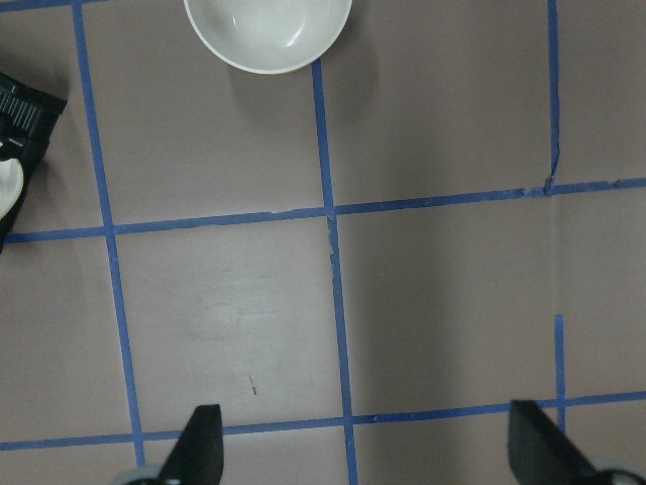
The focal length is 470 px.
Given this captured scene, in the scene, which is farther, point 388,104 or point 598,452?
point 598,452

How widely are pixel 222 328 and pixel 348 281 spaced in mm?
149

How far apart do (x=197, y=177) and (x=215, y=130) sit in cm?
5.2

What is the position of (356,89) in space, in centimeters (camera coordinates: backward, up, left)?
(-48.4, 16.0, -3.2)

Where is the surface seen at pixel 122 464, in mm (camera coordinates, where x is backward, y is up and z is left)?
(-538, -253, 234)

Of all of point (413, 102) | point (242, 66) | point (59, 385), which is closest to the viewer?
point (242, 66)

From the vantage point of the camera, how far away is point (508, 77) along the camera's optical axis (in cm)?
48.1

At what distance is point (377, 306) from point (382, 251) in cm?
6.2

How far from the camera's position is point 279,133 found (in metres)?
0.491

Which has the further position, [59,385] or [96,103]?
[59,385]

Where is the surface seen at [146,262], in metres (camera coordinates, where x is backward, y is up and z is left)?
(-0.509, -0.019, 0.194)

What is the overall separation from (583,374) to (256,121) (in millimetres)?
453

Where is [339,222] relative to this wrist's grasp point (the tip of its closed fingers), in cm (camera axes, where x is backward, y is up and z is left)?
(-34.2, 8.1, -0.3)

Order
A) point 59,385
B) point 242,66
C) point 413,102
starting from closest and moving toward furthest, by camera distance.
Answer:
point 242,66 → point 413,102 → point 59,385

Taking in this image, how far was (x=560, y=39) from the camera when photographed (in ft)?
1.564

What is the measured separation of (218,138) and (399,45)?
20.9 cm

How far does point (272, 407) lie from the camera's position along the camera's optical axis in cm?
52.9

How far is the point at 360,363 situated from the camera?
52.2 cm

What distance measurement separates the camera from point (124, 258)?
0.508 meters

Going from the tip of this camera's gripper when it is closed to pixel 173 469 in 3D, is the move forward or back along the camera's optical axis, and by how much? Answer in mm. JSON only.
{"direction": "back", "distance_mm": 49}

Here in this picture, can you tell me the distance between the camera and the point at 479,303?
0.512 metres

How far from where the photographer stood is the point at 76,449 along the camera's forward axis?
0.536m

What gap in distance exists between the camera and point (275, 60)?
1.508ft

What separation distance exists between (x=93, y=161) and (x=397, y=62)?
0.334 metres

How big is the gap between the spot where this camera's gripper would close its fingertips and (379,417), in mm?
397

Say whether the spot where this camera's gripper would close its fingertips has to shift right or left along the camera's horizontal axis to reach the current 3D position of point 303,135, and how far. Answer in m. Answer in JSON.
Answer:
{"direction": "left", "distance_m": 0.036}

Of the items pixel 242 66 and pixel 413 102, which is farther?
pixel 413 102
